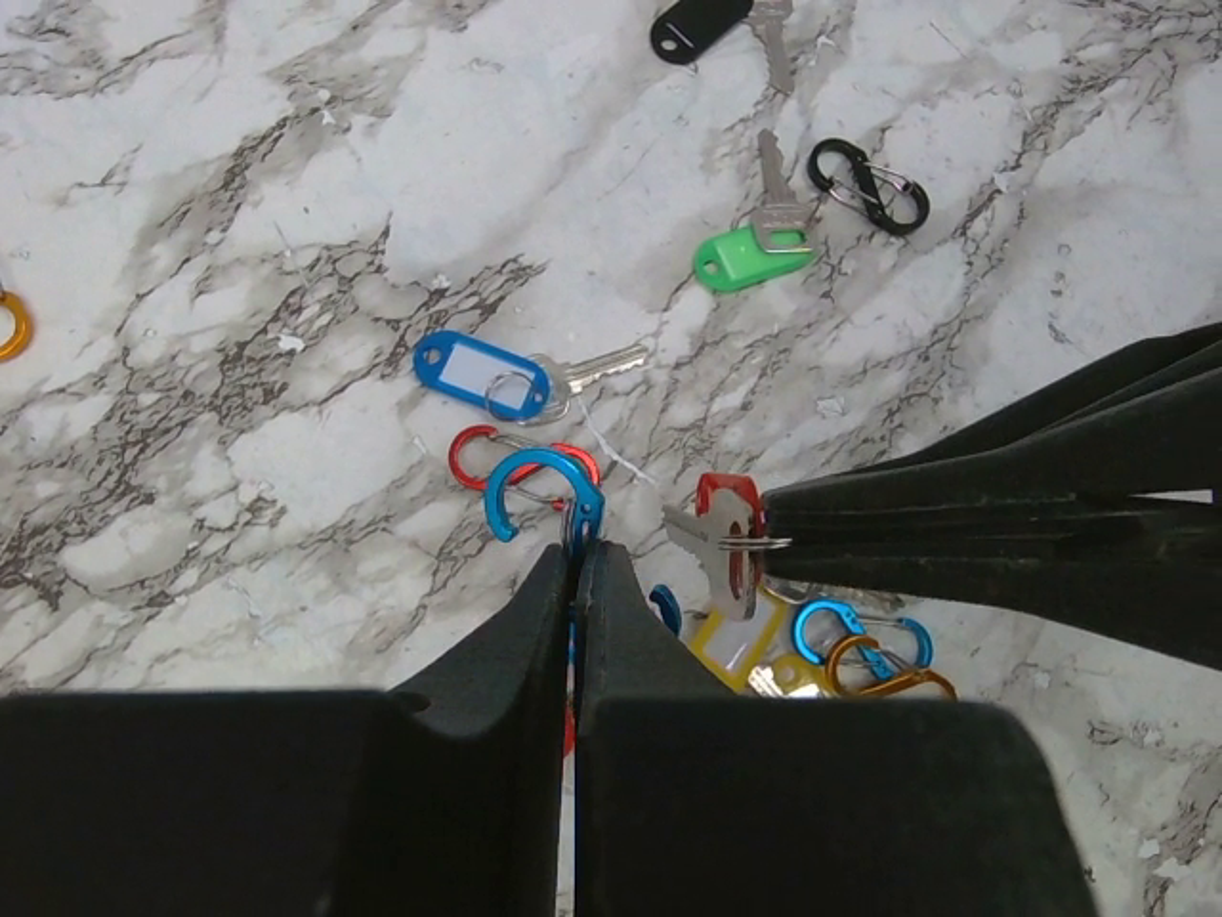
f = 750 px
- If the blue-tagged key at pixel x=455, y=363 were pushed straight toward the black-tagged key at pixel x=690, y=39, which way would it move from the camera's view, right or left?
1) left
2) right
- 2
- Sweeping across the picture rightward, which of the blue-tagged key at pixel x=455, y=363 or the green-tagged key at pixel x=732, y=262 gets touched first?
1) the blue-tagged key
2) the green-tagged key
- 1
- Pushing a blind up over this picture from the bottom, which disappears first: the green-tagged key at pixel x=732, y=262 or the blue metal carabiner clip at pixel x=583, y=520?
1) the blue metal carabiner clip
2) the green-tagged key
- 1
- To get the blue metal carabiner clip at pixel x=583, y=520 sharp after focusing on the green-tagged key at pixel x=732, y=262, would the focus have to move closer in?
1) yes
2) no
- 1
